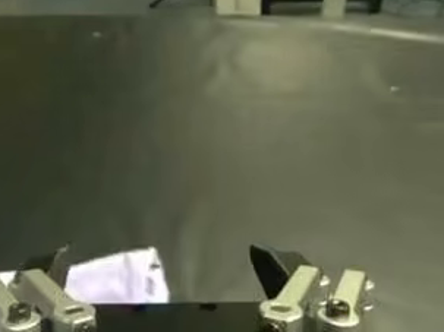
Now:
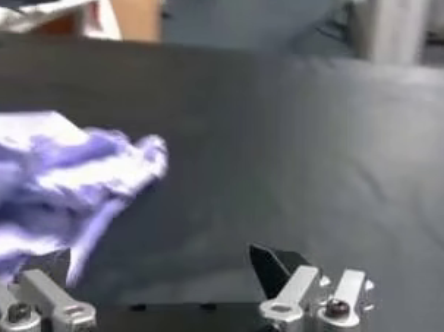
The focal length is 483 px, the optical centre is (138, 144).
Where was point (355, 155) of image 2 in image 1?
[130, 195]
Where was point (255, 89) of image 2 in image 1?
[29, 86]
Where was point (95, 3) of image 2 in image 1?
out of view
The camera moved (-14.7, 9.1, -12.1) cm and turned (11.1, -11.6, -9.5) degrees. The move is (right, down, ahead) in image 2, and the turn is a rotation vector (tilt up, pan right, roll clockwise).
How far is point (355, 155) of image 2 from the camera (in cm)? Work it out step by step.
In image 1: (130, 195)
Lens distortion: small
Corrected for the turn = (130, 195) rotated by (-11.1, 11.6, 9.5) degrees = (213, 301)
Shift in y = 301 − 155 = 146 px
Pixels from centre = 301 − 144 = 157 px
Depth = (focal length × move down − pixels from centre × move ahead) ÷ shift = (483 × 9.1 − 157 × (-12.1)) ÷ 146 = (4395.3 − (-1899.7)) ÷ 146 = 6295 ÷ 146 = 43.1 cm
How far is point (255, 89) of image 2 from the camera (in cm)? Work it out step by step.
In image 1: (29, 86)
Lens distortion: small
Corrected for the turn = (29, 86) rotated by (-11.1, 11.6, 9.5) degrees = (132, 171)
Shift in x = 132 − 255 = -123 px
Pixels from centre = 132 − 138 = -6 px
Depth = (focal length × move right − pixels from centre × move ahead) ÷ shift = (483 × (-14.7) − (-6) × (-12.1)) ÷ (-123) = (-7100.1 − 72.6) ÷ (-123) = -7172.7 ÷ (-123) = 58.3 cm
